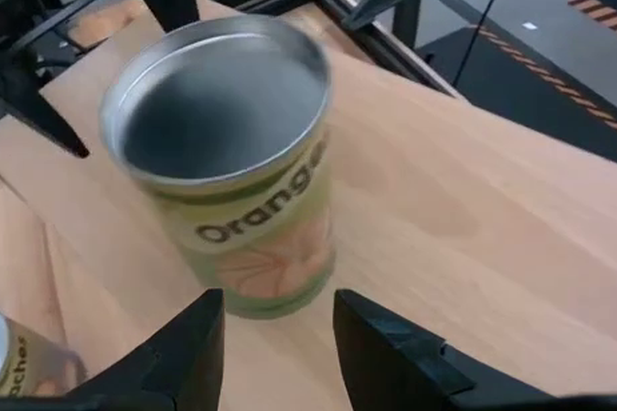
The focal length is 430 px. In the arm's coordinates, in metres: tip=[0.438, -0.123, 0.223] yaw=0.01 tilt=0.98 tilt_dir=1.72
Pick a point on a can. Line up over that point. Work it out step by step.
Can: pixel (235, 175)
Spot straight below the gripper: (310, 386)
Error right in the image ≈ -0.010 m
Error up in the image ≈ 0.027 m
Image right, in the arm's axes = (cos(yaw), sin(yaw)) = (cos(0.01), sin(0.01)) = (1.000, 0.010)
Image up, in the arm's axes = (-sin(yaw), cos(yaw)) = (-0.010, 1.000)
Move = error right × image right + error up × image up = -0.010 × (1.000, 0.010) + 0.027 × (-0.010, 1.000) = (-0.010, 0.027) m
Target = tip + move = (0.438, -0.123) + (-0.010, 0.027) = (0.428, -0.096) m
Distance to move = √((-0.010)² + 0.027²) = 0.029 m
Lined up before moving (within 0.02 m)? 0.029 ≥ 0.02, so no
